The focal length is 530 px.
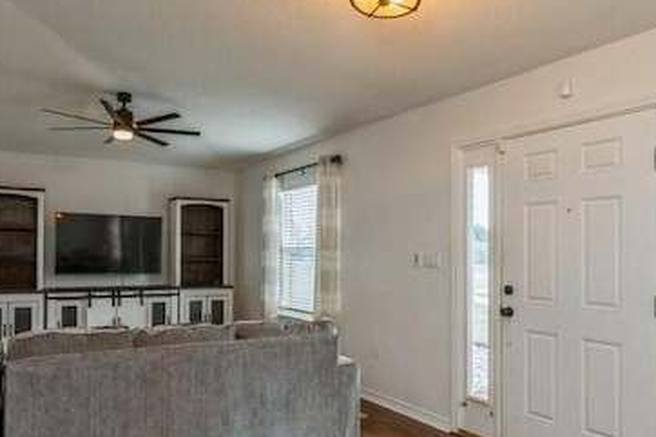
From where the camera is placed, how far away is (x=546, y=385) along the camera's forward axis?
136 inches

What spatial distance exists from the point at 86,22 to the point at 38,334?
6.76 ft

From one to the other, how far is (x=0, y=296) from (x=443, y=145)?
4.70 meters

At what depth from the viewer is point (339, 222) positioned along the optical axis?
17.0 feet

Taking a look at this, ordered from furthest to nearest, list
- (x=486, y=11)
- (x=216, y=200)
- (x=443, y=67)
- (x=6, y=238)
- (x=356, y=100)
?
1. (x=216, y=200)
2. (x=6, y=238)
3. (x=356, y=100)
4. (x=443, y=67)
5. (x=486, y=11)

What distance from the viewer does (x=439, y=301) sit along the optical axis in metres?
4.12

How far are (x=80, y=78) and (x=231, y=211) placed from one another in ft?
10.7

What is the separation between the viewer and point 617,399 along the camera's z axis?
10.2 ft

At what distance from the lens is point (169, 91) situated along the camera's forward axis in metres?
4.30

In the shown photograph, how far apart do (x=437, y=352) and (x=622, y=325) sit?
135 cm

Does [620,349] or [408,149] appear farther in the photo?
[408,149]

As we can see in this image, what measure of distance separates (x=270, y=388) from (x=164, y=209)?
4368 millimetres

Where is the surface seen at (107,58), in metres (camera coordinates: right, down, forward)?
(-1.64, -1.18, 3.75)

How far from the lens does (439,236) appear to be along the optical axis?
4137 mm

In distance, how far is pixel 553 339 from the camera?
11.3 feet

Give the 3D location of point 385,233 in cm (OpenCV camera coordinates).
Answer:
(47, 13, 467)

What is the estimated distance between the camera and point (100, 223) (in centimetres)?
599

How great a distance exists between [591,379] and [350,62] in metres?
2.45

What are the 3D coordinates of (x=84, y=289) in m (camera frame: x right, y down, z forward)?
(-2.82, 0.82, 5.74)

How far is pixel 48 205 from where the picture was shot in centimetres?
593

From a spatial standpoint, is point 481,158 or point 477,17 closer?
point 477,17

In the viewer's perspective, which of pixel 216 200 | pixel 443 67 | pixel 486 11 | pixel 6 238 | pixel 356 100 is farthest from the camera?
pixel 216 200

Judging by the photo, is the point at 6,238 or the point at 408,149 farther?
the point at 6,238
